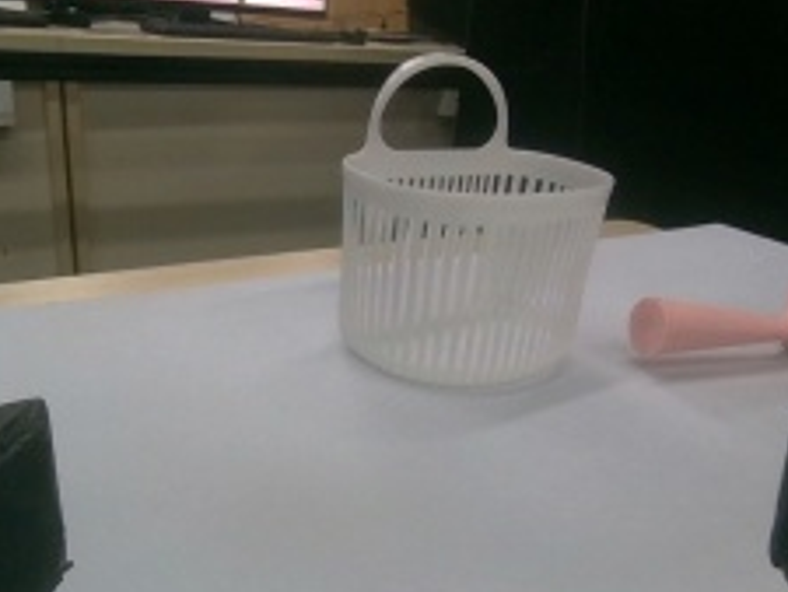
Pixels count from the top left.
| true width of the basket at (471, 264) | 11.9cm |
